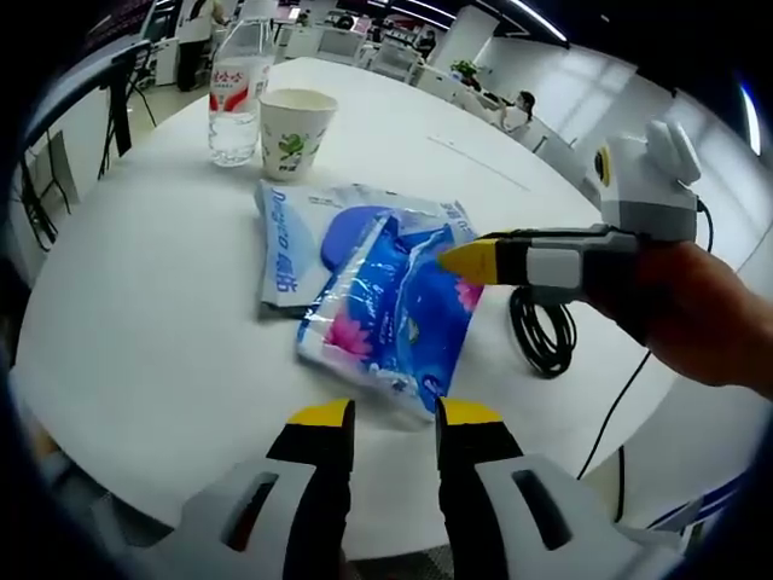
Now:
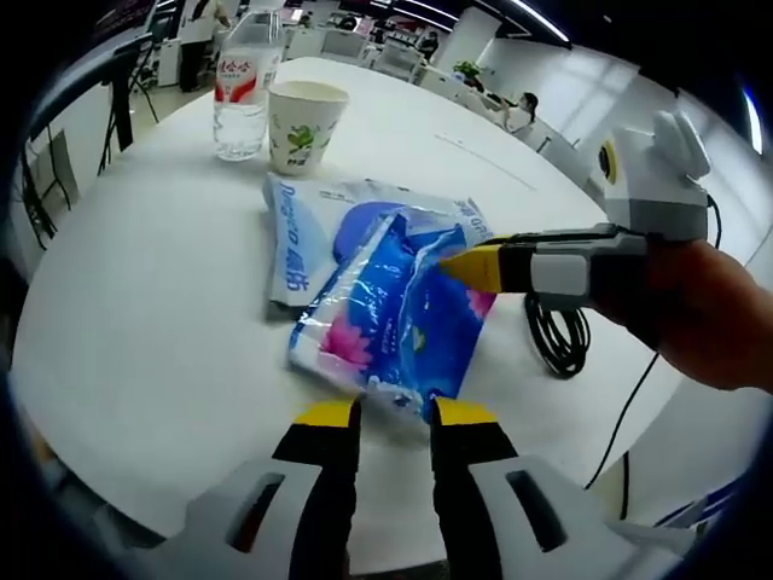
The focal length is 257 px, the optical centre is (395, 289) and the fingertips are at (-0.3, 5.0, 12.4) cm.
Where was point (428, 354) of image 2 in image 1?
[422, 344]
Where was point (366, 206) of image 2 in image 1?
[354, 210]
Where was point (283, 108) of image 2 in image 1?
[273, 117]
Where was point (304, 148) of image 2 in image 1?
[295, 154]
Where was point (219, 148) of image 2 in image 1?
[214, 154]
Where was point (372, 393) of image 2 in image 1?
[372, 379]
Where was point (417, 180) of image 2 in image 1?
[406, 183]
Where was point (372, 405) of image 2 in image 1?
[371, 390]
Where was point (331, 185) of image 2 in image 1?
[321, 190]
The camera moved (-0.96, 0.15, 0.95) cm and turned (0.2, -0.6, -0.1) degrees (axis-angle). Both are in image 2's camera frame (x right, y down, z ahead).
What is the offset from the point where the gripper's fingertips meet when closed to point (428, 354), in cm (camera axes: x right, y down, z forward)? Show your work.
In image 1: (422, 344)
Lens distortion: small
With the camera's turn undone = (422, 344) rotated by (-0.2, 0.6, 0.1) degrees = (425, 345)
Parallax in y = 345 - 354 = -9 px, too small to triangulate
Depth ≈ 15.3 cm
Right of the camera = (x - centre x) × depth / focal length = (428 - 395) × 15.3 / 257 = 2.0 cm
Down from the camera = (y - centre y) × depth / focal length = (354 - 289) × 15.3 / 257 = 3.9 cm
From the fingertips = (right, down, depth) - fingertips = (2.0, 3.9, 15.3) - (-0.3, 5.0, 12.4) = (2.3, -1.1, 2.9) cm
Between the fingers? no
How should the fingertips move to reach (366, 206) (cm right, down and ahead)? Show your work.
In image 1: (354, 210)
Lens distortion: small
With the camera's turn undone = (354, 210) rotated by (-0.2, 0.6, 0.1) degrees = (357, 211)
Parallax in x = 357 - 366 = -9 px, too small to triangulate
Depth ≈ 20.6 cm
Right of the camera ≈ -2.4 cm
Down from the camera ≈ -7.0 cm
From the fingertips = (right, down, depth) - fingertips = (-2.4, -7.0, 20.6) - (-0.3, 5.0, 12.4) = (-2.1, -12.0, 8.2) cm
Between the fingers? no
